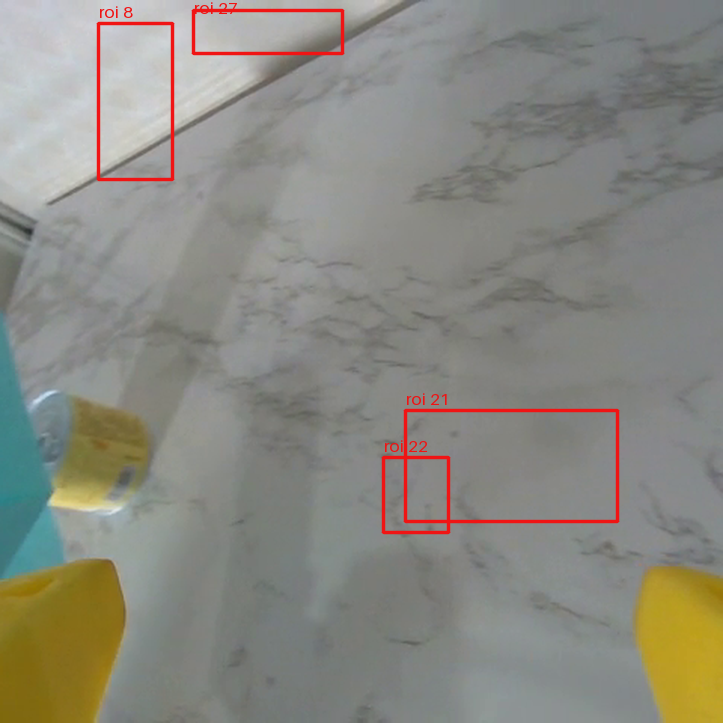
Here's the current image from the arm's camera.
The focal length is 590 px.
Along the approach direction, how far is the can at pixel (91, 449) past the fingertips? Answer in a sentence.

Projected onto the approach axis, the distance from the fingertips to the can at pixel (91, 449) comes to 25.1 centimetres.

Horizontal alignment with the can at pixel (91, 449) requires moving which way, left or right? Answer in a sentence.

For alignment with the can at pixel (91, 449), the direction of travel is left.

